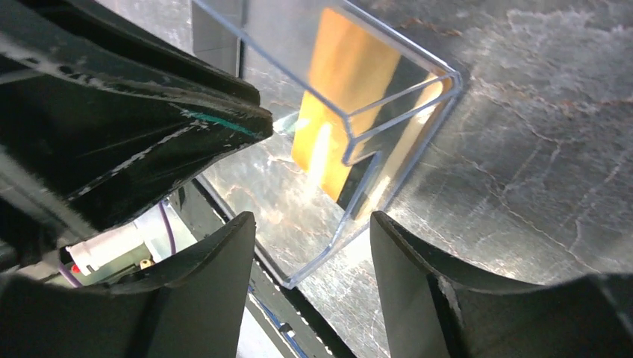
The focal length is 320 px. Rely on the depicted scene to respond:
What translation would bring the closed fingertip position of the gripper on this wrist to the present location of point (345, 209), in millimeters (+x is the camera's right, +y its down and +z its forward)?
(19, 0, 41)

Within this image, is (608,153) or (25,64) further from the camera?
(608,153)

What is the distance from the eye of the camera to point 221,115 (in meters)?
0.122

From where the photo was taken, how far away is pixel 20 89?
8.1cm

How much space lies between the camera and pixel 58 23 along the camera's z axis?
0.093 meters

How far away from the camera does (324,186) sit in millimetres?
197

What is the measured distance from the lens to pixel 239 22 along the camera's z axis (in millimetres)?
194

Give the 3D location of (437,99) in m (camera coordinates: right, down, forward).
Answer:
(0.045, -0.030, 0.119)

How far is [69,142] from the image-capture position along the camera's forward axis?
98 millimetres

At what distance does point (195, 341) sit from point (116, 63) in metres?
0.077

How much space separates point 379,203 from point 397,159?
0.031 m

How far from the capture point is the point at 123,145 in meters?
0.108

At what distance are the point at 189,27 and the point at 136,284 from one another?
0.234 m

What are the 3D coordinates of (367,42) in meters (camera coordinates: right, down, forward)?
(0.022, -0.057, 0.133)

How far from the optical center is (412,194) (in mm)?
151

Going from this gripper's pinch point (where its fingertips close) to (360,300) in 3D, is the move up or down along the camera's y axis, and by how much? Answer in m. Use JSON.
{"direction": "down", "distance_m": 0.065}

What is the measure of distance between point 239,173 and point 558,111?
0.759 ft

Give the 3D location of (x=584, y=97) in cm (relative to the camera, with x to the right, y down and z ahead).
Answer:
(7.7, -2.4, 9.1)

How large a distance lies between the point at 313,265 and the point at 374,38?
0.533ft

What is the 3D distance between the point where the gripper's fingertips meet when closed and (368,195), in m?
0.038

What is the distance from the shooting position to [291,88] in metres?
0.185

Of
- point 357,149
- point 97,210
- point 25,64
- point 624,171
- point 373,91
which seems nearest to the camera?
point 25,64

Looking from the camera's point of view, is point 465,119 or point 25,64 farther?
point 465,119

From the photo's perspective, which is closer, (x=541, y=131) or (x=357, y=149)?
(x=541, y=131)

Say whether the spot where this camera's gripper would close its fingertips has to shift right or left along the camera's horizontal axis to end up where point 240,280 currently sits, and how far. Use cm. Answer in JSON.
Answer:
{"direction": "left", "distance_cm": 2.6}

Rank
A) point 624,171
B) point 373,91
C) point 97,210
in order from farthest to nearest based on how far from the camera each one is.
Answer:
point 373,91 > point 97,210 > point 624,171

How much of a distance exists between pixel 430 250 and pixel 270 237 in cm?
20.8
